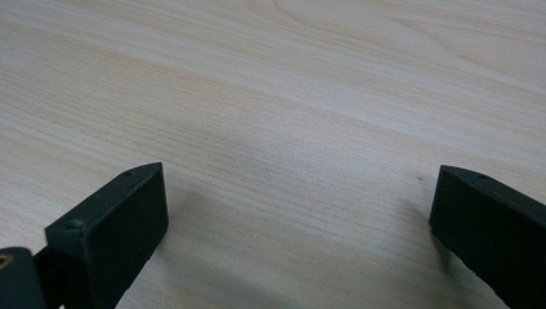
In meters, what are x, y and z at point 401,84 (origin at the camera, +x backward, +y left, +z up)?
(-0.153, -0.071, 0.038)

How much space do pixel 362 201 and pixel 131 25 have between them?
0.173 metres

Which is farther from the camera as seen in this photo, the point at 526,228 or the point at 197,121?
the point at 197,121

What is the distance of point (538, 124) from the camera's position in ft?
0.463

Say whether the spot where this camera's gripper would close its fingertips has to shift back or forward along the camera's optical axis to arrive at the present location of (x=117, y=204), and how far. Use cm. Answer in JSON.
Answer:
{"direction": "back", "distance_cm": 4.7}

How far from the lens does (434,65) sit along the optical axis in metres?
0.159

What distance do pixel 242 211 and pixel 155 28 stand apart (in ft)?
0.428

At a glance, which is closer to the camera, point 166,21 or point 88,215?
point 88,215

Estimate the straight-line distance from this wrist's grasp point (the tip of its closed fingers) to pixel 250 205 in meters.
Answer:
0.028

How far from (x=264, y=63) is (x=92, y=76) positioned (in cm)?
9.9

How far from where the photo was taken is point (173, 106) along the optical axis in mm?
149

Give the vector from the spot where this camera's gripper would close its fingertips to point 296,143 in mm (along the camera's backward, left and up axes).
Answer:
(-25, -3, 12)

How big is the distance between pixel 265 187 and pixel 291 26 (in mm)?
106

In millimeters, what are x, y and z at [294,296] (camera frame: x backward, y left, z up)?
(-109, -9, -56)

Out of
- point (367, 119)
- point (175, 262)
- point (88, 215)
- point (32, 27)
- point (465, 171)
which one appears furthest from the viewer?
point (32, 27)

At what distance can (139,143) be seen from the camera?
5.47 inches

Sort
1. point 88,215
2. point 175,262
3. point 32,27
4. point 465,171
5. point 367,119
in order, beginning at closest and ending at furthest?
point 88,215 → point 465,171 → point 175,262 → point 367,119 → point 32,27

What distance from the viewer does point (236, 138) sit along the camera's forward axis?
140mm

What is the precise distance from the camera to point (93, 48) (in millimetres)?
168

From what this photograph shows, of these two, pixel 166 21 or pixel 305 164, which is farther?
pixel 166 21

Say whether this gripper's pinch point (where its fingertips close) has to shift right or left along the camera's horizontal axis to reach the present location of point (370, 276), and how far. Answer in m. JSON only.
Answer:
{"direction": "right", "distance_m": 0.030}

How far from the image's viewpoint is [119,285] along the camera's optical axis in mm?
67

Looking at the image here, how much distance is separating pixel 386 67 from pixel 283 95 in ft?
0.204

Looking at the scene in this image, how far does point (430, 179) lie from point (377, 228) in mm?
36

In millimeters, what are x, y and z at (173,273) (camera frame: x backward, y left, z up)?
(-113, 40, -49)

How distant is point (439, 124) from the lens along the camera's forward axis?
5.58 inches

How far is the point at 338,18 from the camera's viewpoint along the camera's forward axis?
0.177 meters
